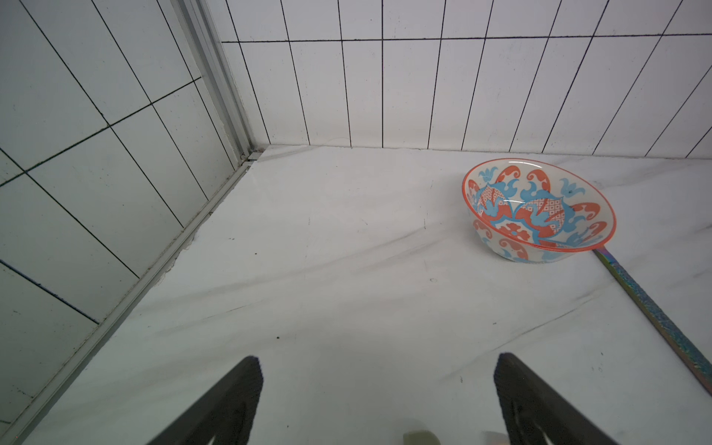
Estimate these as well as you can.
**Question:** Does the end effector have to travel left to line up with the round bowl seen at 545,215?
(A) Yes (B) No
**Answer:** (B)

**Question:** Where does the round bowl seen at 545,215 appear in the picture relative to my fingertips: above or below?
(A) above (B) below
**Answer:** (A)

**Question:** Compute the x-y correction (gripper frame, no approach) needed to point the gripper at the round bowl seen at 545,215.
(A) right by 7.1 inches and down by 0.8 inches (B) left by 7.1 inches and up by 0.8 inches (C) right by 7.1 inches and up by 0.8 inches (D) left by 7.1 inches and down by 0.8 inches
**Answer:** (A)

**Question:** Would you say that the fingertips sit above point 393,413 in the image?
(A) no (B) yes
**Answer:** (B)

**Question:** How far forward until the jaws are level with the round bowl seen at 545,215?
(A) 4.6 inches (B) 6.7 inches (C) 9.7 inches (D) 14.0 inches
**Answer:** (B)

